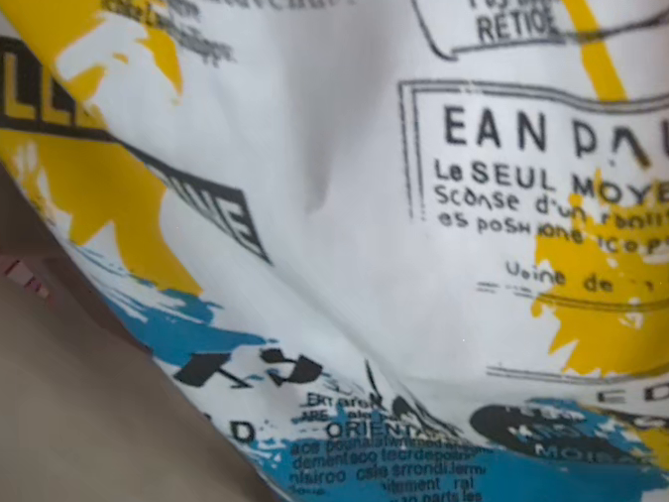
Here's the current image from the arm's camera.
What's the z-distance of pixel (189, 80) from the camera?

~13.0 centimeters

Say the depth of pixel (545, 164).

~10.8 centimeters

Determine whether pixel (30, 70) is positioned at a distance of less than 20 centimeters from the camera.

yes

